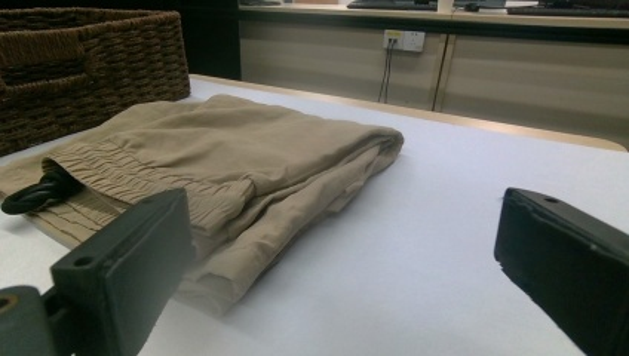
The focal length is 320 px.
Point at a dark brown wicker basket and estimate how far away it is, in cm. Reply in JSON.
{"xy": [91, 67], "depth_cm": 37.7}
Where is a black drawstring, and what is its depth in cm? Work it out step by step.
Location: (36, 195)
Edges: (34, 184), (47, 205)
Apparent span = √((47 − 34)² + (205 − 184)²) = 25 px
Actual span ≈ 1.8 cm
Depth = focal length × actual span / apparent span = 320 × 1.8 / 25 = 23.0 cm
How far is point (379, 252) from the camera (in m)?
0.21
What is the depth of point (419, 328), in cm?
16.6
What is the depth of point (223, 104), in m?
0.41
